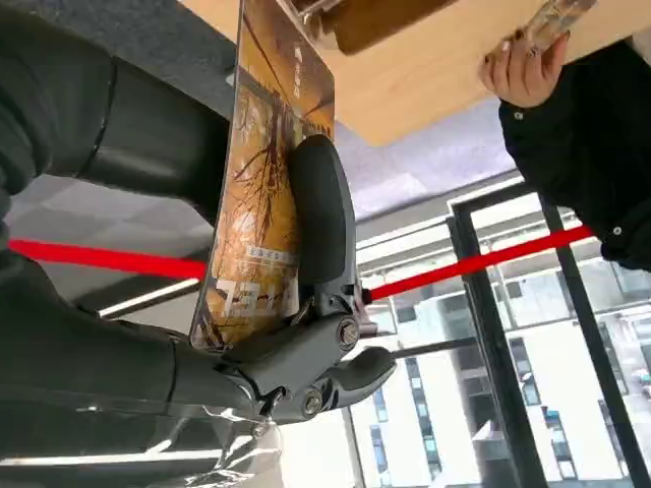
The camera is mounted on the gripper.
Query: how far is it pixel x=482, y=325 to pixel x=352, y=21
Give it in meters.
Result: 3.35 m
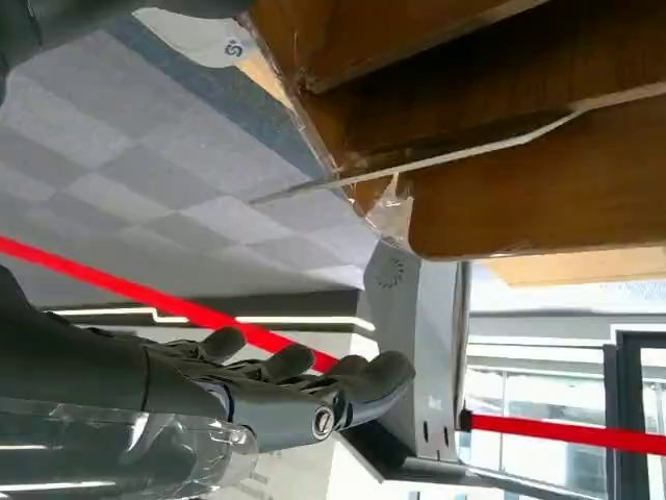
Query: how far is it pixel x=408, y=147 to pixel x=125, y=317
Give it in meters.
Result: 5.96 m
